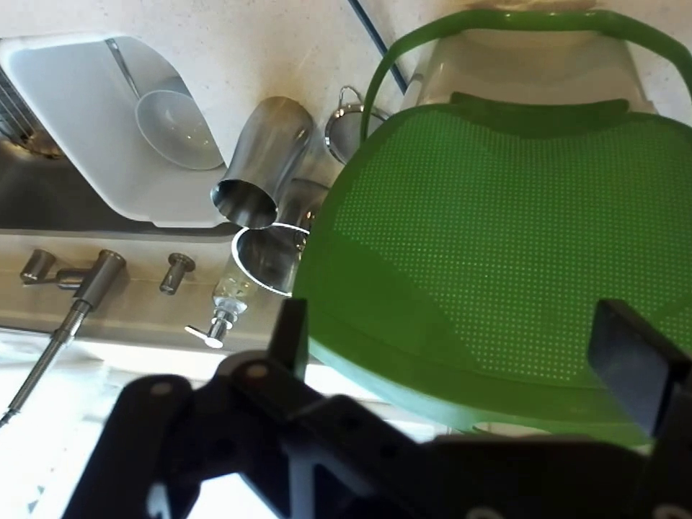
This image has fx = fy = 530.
(1) What's the distance from my viewpoint to the lid at (518, 230)?
Solution: around 294 mm
(2) Which is nearer to us in this shot, the point at (281, 349) or the point at (147, 65)?
Solution: the point at (281, 349)
(3) distance camera the point at (145, 27)
Solution: around 632 mm
(4) From the camera, how far is the point at (355, 75)?
Solution: around 622 mm
